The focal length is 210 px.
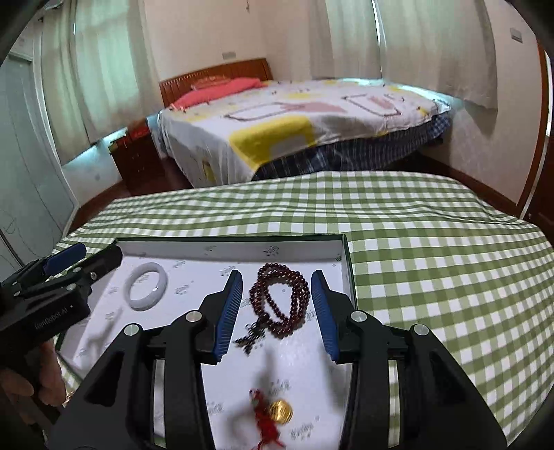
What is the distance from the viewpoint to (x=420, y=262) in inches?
7.74

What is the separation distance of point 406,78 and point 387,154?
0.88 m

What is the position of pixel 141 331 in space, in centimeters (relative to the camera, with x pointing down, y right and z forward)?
(4.1, -5.2, 6.2)

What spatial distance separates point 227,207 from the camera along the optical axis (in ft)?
1.16

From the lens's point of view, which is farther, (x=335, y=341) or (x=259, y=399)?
(x=259, y=399)

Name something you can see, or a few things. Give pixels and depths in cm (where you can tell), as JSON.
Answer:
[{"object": "dark red bead necklace", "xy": [282, 299]}, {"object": "table", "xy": [433, 249], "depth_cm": 20.4}, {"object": "pale jade bangle", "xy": [146, 286]}]

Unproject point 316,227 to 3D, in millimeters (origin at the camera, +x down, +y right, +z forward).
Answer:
(5, 47, 255)

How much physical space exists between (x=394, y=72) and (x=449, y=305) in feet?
5.27

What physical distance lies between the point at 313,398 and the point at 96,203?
2671 mm

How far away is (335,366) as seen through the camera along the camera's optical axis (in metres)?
0.14

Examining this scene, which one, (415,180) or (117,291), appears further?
(415,180)

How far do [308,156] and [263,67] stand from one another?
2468 mm

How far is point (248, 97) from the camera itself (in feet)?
3.58

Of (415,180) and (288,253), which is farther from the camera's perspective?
(415,180)

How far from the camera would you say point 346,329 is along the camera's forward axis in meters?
0.07

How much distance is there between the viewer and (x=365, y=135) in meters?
0.60

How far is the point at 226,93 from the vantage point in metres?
1.66

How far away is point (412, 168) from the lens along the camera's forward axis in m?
1.25
